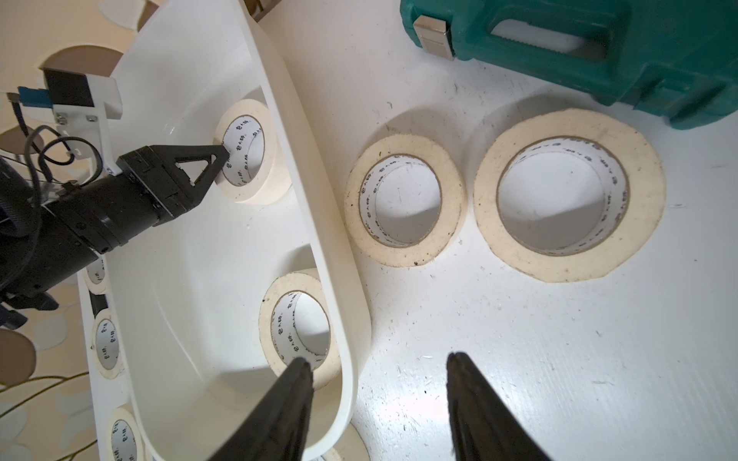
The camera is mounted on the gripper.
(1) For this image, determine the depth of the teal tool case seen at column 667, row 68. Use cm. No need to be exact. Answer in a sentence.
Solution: The distance from the camera to the teal tool case seen at column 667, row 68 is 15 centimetres.
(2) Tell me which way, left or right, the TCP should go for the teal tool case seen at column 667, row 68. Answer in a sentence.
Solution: The side of the gripper that the teal tool case seen at column 667, row 68 is on is the right.
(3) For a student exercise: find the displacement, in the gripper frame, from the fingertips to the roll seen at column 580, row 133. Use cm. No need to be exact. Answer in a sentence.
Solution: The move that takes the tool tip to the roll seen at column 580, row 133, in its own frame, is 14 centimetres to the right, 6 centimetres up and 13 centimetres forward.
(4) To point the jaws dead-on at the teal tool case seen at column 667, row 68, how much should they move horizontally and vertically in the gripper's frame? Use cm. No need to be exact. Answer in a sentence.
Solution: The in-plane displacement from the gripper axis to the teal tool case seen at column 667, row 68 amounts to 17 centimetres to the right and 10 centimetres up.
